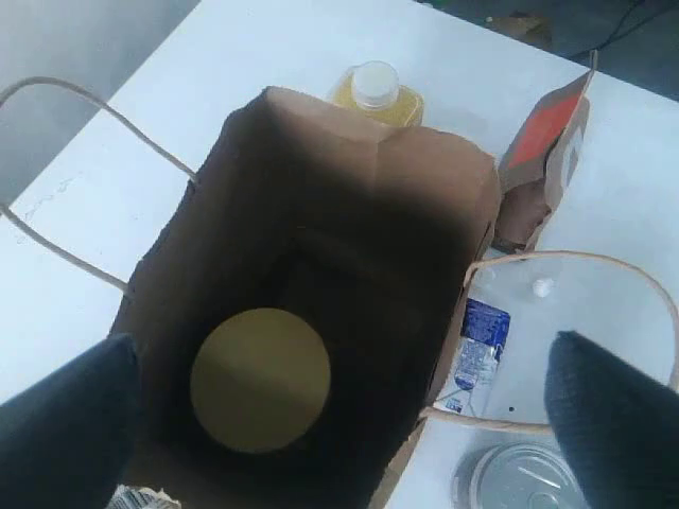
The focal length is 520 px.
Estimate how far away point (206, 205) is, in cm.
30.1
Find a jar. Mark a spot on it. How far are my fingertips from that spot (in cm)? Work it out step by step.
Where the fingertips would meet: at (345, 369), depth ≈ 12.0 cm
Jar: at (261, 380), depth ≈ 34.0 cm
Forward = object depth - fingertip depth = 34.0 - 12.0 = 22.0 cm
Right of the fingertips ≈ -5.2 cm
Down from the fingertips ≈ 6.5 cm
Straight-line distance = √(forward² + right² + down²) = √(22.0² + (-5.2)² + 6.5²) = 23.5 cm
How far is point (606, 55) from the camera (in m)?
1.43
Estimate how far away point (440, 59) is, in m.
0.66
